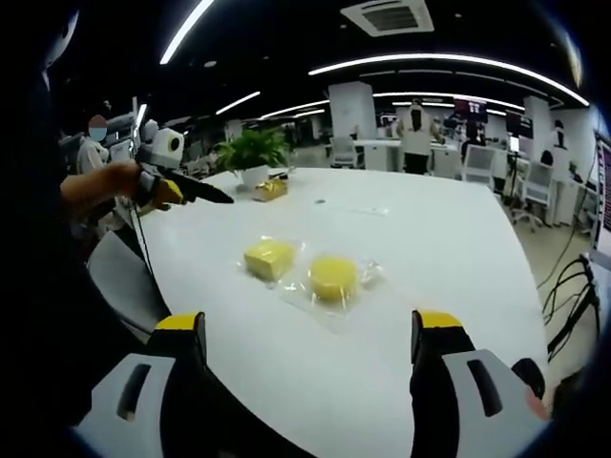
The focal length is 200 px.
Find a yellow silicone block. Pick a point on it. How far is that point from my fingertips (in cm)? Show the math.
Where the fingertips would meet: at (324, 308), depth ≈ 12.8 cm
Yellow silicone block: at (270, 258), depth ≈ 39.4 cm
Forward = object depth − fingertip depth = 39.4 − 12.8 = 26.6 cm
Right of the fingertips ≈ -8.5 cm
Down from the fingertips ≈ 0.7 cm
Total distance = √(forward² + right² + down²) = √(26.6² + (-8.5)² + 0.7²) = 27.9 cm
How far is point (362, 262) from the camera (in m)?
0.399
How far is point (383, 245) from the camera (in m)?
0.449
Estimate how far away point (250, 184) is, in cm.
101.7
